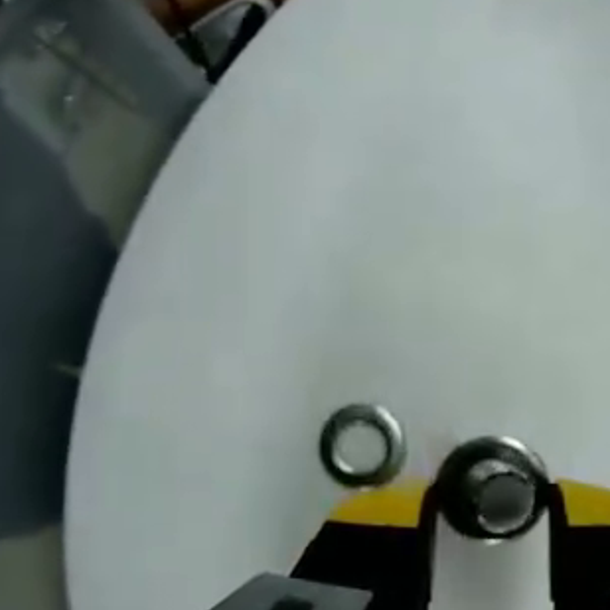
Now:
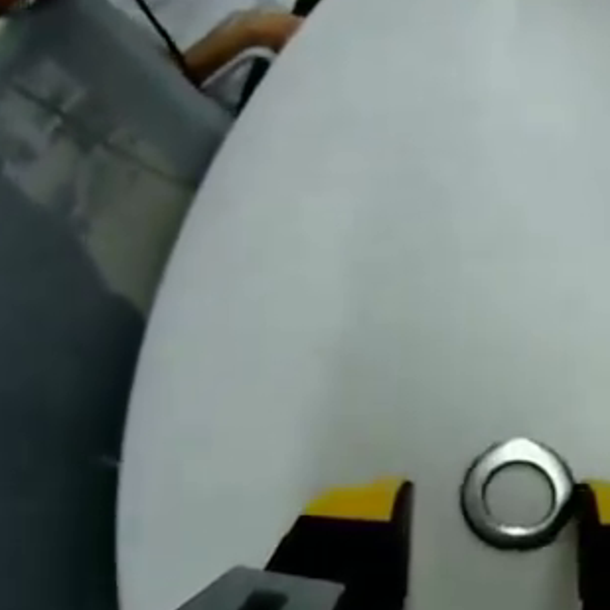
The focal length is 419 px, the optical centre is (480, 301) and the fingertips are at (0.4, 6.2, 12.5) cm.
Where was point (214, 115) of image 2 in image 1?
[192, 80]
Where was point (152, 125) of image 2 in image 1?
[138, 83]
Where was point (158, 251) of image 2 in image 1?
[136, 184]
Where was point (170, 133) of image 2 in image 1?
[153, 91]
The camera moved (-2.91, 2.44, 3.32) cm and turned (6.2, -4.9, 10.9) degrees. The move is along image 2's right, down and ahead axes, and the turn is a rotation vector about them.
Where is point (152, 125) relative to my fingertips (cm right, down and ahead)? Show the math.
Same point in image 1: (138, 83)
Lens distortion: significant, but it mostly cancels in the depth
Corrected for the turn = (138, 83) rotated by (-6.2, 4.9, -10.9) degrees = (179, 206)
Disparity in y = 206 - 125 = 81 px
Pixels from centre = 206 - 301 = -95 px
Depth = (focal length × move down - pixels from centre × move ahead) / disparity = (419 × 2.44 - (-95) × 3.32) / 81 = (1022.36 - (-315.4)) / 81 = 1337.76 / 81 = 16.5 cm
Right of the camera ≈ -18.4 cm
Down from the camera ≈ -9.9 cm
Offset = (right, down, depth) - fingertips = (-18.4, -9.9, 16.5) - (0.4, 6.2, 12.5) = (-18.8, -16.1, 4.0) cm
Between the fingers? no
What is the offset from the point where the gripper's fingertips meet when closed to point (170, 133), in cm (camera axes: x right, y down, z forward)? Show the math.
Same point in image 1: (153, 91)
Lens distortion: significant, but it mostly cancels in the depth
Corrected for the turn = (153, 91) rotated by (-6.2, 4.9, -10.9) degrees = (192, 210)
Disparity in y = 210 - 133 = 77 px
Pixels from centre = 210 - 301 = -91 px
Depth = (focal length × move down - pixels from centre × move ahead) / disparity = (419 × 2.44 - (-91) × 3.32) / 77 = (1022.36 - (-302.12)) / 77 = 1324.48 / 77 = 17.2 cm
Right of the camera ≈ -17.3 cm
Down from the camera ≈ -9.5 cm
Offset = (right, down, depth) - fingertips = (-17.3, -9.5, 17.2) - (0.4, 6.2, 12.5) = (-17.7, -15.7, 4.7) cm
Between the fingers? no
